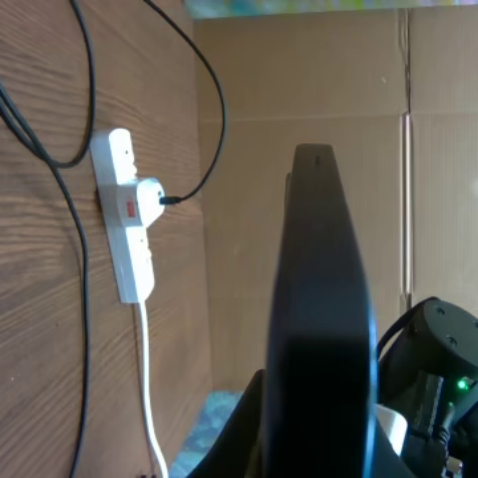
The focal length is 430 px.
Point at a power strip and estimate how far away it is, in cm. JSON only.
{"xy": [132, 194], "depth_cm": 46.2}
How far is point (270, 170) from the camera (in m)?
0.917
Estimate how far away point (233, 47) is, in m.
0.897
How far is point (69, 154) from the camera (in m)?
0.421
